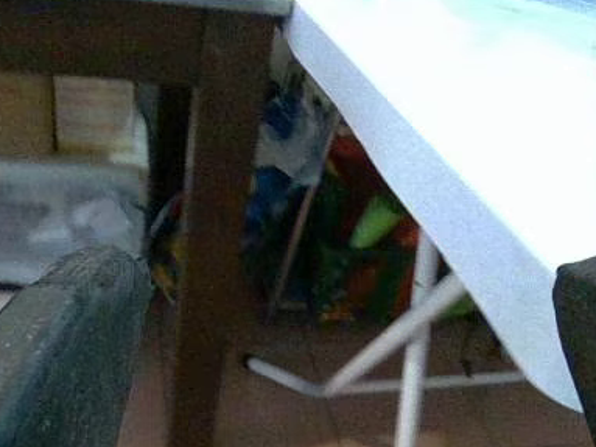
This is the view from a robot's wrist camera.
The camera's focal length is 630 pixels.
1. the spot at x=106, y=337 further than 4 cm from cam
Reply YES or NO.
YES
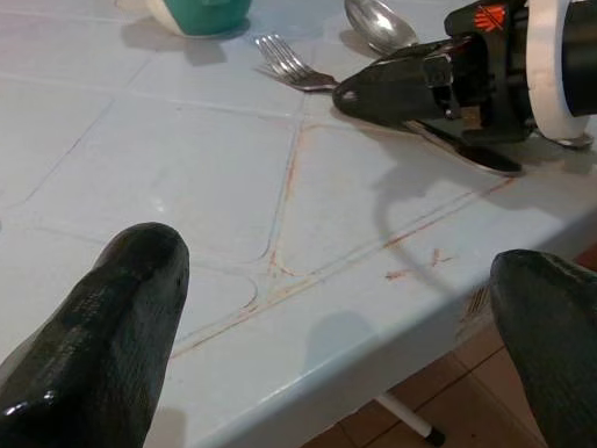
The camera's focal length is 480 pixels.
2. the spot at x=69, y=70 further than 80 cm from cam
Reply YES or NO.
NO
